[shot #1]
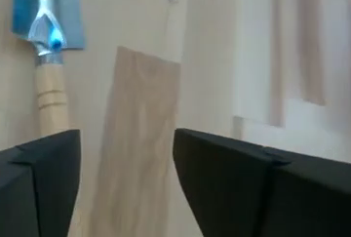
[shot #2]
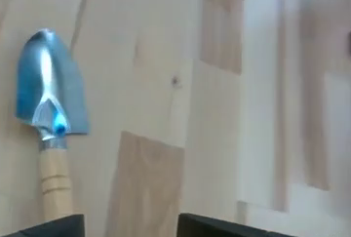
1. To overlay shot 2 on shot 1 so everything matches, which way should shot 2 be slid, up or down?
up
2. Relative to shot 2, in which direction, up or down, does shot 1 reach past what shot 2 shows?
down
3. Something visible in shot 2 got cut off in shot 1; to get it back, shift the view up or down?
up
